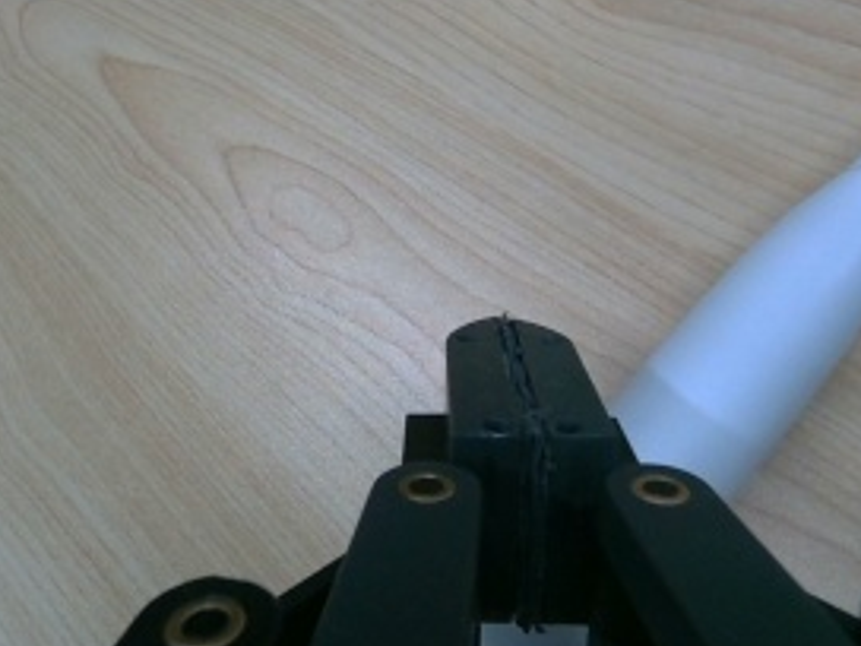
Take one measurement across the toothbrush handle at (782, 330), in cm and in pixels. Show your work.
Actual size ≈ 2.5 cm
Edge pixels: (724, 279), (829, 370)
Apparent size = √((829 - 724)² + (370 - 279)²) = 139 px
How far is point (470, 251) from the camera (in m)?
0.150
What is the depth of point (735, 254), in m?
0.142
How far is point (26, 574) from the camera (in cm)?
12.9
